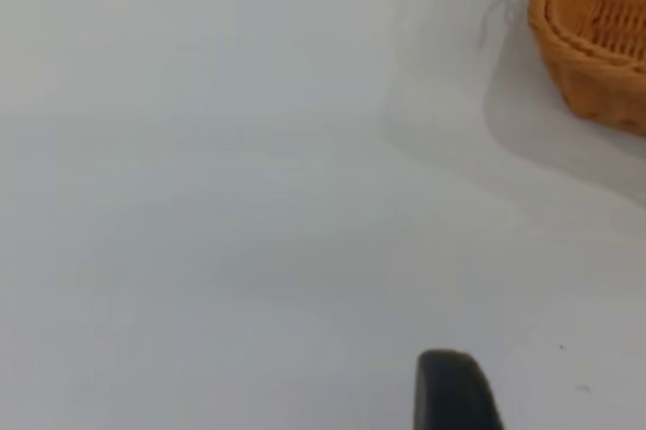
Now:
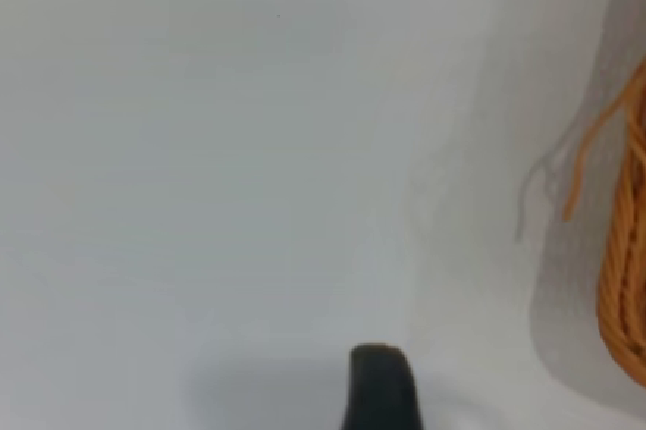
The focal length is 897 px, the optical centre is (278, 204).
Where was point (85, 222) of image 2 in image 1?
[131, 19]
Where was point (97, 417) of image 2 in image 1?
[121, 152]
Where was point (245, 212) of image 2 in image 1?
[261, 19]
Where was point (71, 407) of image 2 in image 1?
[100, 143]
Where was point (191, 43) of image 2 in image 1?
out of view
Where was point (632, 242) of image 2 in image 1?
out of view
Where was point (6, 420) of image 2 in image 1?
[45, 150]
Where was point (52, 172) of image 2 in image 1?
out of view
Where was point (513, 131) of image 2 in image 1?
out of view
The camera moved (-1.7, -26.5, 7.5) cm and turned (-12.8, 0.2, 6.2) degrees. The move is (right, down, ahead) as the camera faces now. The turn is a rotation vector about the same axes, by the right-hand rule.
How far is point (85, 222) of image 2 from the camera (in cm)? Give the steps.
Match in image 1: (131, 19)
Lens distortion: small
With the camera's turn undone = (131, 19) rotated by (12.8, -0.2, -6.2) degrees = (85, -185)
Parallax in y = -185 - 222 = -407 px
Pixels from centre = -185 - 204 = -389 px
Depth = (focal length · move down - pixels from centre · move ahead) / parallax = (897 · (-26.5) - (-389) · 7.5) / (-407) = (-23770.5 - (-2917.5)) / (-407) = -20853 / (-407) = 51.2 cm
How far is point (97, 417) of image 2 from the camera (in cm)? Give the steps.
Match in image 1: (121, 152)
Lens distortion: small
With the camera's turn undone = (121, 152) rotated by (12.8, -0.2, -6.2) degrees = (96, -36)
Parallax in y = -36 - 417 = -453 px
Pixels from centre = -36 - 204 = -240 px
Depth = (focal length · move down - pixels from centre · move ahead) / parallax = (897 · (-26.5) - (-240) · 7.5) / (-453) = (-23770.5 - (-1800)) / (-453) = -21970.5 / (-453) = 48.5 cm
